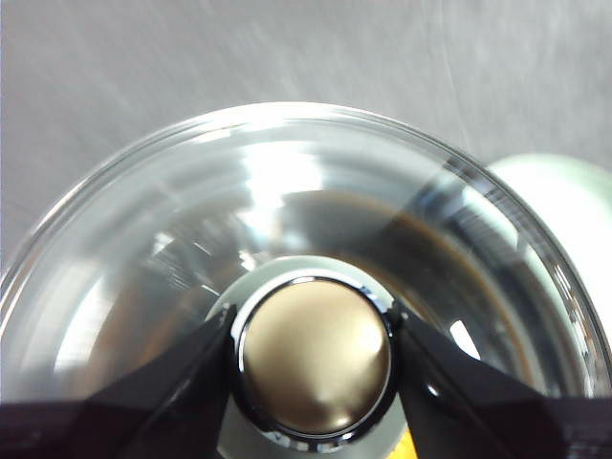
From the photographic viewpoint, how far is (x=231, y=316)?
4.68 inches

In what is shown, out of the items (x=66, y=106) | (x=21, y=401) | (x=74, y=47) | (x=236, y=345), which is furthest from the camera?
(x=74, y=47)

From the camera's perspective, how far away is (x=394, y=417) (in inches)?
4.84

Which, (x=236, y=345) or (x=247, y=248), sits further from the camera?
(x=247, y=248)

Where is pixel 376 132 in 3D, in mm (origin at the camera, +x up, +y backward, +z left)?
(42, -187, -27)

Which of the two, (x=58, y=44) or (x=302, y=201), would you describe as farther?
(x=58, y=44)

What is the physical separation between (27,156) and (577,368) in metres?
0.44

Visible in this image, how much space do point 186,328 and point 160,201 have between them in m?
0.06

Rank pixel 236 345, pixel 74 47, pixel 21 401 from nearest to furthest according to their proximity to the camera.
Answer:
pixel 236 345 → pixel 21 401 → pixel 74 47

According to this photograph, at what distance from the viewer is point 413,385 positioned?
103 millimetres

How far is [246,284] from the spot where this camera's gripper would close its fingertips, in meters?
0.02

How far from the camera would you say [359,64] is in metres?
0.49

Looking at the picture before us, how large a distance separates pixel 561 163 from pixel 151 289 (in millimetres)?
413

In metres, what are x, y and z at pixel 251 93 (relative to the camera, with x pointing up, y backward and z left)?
(0.143, -0.455, 0.065)

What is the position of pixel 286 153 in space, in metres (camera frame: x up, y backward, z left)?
(0.033, -0.184, 0.011)

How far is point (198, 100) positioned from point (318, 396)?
40.0 centimetres

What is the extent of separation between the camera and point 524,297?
169 mm

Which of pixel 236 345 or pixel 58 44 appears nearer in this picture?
pixel 236 345

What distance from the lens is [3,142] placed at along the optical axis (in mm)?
399

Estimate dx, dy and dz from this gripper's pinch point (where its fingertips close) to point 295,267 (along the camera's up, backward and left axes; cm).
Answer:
(1.6, 0.3, 0.5)

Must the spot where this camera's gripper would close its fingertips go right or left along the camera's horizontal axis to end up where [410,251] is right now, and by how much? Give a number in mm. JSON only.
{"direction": "right", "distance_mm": 41}

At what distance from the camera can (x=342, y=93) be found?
0.47 meters

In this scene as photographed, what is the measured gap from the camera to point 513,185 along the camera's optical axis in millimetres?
410

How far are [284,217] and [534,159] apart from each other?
344 millimetres

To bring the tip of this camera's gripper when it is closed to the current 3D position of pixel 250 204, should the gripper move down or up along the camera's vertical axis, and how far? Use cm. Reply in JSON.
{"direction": "up", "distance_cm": 3.8}

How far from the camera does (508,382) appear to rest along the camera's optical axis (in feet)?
0.28

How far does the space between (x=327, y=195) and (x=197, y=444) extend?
114 mm
